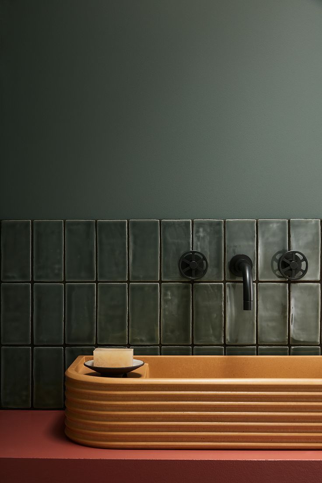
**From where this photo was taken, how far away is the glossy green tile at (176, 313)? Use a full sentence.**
The glossy green tile at (176, 313) is at a depth of 1353 mm.

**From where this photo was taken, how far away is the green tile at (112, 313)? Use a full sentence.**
The green tile at (112, 313) is at a depth of 1355 mm.

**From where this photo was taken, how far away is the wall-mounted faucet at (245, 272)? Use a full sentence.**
The wall-mounted faucet at (245, 272) is at a depth of 1254 mm.

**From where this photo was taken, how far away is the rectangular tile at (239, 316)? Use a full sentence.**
The rectangular tile at (239, 316) is at a depth of 1352 mm.

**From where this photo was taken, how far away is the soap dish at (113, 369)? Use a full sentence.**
The soap dish at (113, 369) is at a depth of 1160 mm.

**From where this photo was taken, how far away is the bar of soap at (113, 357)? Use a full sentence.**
The bar of soap at (113, 357) is at a depth of 1173 mm.

